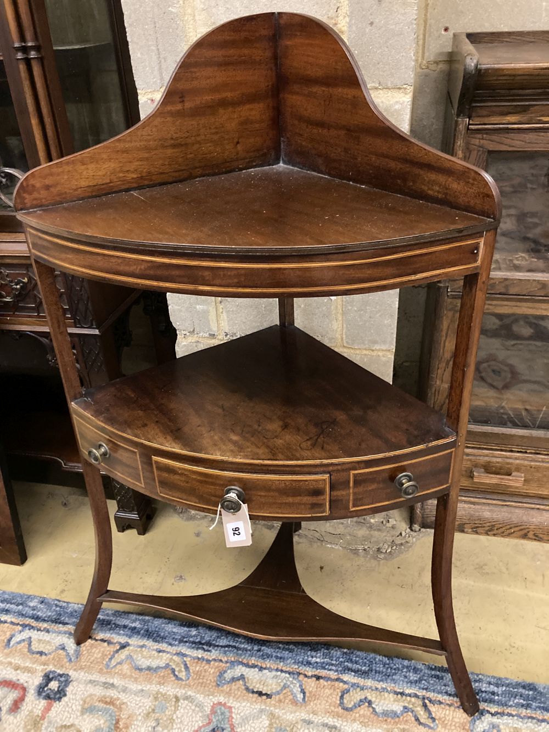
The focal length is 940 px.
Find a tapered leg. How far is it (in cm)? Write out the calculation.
Pixel: (449, 502)
Endpoints: (464, 707), (489, 231)
Size in the image = √((489 − 464)² + (707 − 231)²) = 477 px
Actual size ≈ 67.1 cm
Depth = focal length × actual size ÷ size in the image = 940 × 67.1 ÷ 477 = 132.2 cm
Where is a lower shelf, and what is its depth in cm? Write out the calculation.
Pixel: (273, 608)
Endpoints: (100, 597), (440, 643)
Size in the image = √((440 − 100)² + (643 − 597)²) = 343 px
Actual size ≈ 57.2 cm
Depth = focal length × actual size ÷ size in the image = 940 × 57.2 ÷ 343 = 156.8 cm
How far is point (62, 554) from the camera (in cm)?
183.0
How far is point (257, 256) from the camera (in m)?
1.143
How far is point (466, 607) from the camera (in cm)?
166.8
